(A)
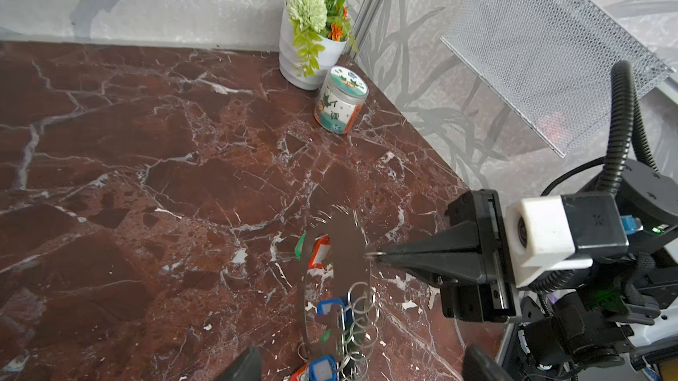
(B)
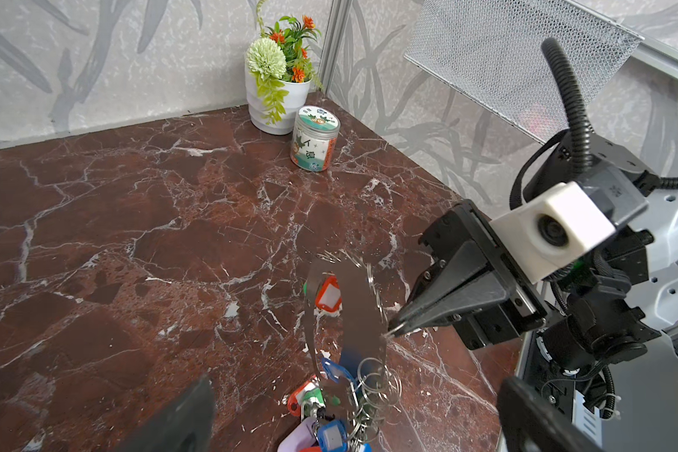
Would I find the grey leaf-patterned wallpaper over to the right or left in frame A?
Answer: right
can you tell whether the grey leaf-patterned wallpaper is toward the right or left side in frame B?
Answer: left
